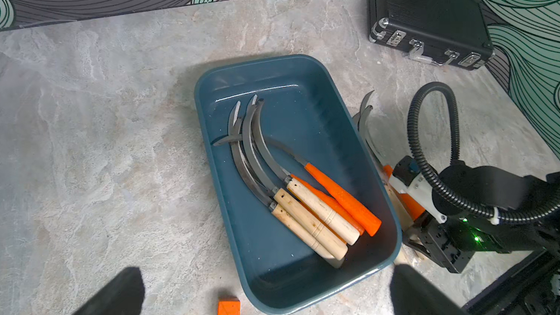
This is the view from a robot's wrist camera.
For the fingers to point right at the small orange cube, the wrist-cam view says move down.
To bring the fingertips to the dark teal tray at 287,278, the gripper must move one inch right, eleven inches down and seven inches forward.
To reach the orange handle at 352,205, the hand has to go right.
